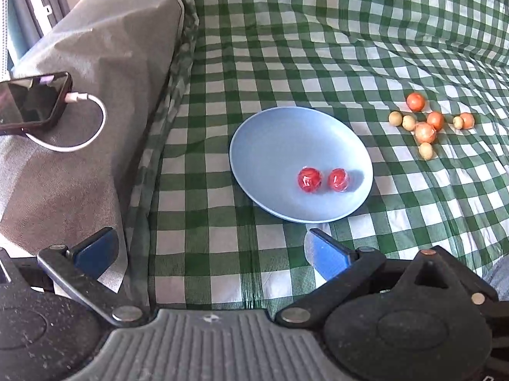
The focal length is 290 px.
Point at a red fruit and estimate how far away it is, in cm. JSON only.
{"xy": [310, 178], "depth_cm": 34.0}
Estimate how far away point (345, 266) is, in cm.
9.5
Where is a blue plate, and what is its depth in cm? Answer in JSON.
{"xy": [278, 141], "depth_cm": 40.5}
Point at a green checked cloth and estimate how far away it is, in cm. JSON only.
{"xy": [340, 11], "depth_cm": 58.7}
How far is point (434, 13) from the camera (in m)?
0.52
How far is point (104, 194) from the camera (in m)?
0.25
